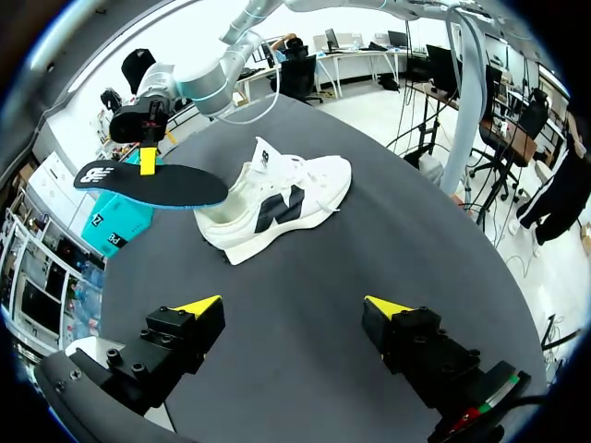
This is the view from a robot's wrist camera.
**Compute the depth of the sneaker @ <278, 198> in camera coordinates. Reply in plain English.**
The camera is 291 mm from the sneaker @ <278, 198>.

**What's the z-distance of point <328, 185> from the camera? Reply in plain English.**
Around 314 mm.

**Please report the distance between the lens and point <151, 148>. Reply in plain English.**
The camera is 204 mm from point <151, 148>.

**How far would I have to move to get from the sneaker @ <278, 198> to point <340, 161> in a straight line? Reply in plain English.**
It comes to 142 mm.

